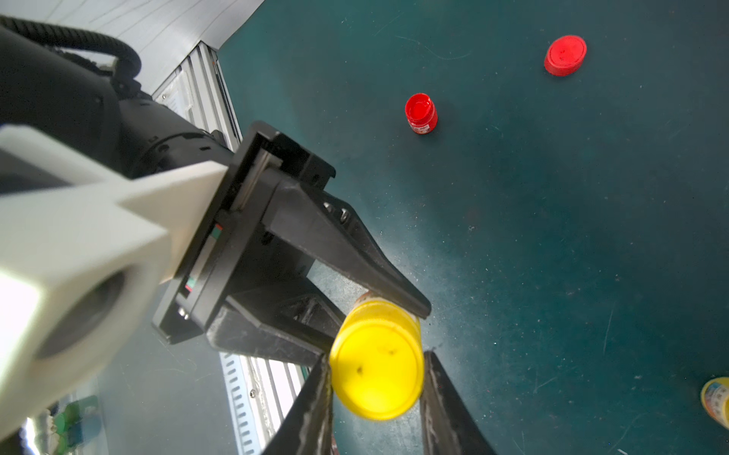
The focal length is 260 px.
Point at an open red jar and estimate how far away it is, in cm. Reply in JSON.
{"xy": [421, 113], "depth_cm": 29.4}
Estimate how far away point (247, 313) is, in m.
0.11
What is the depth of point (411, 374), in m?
0.08
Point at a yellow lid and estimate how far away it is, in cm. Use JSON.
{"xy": [376, 374], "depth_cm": 8.4}
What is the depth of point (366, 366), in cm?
8.5
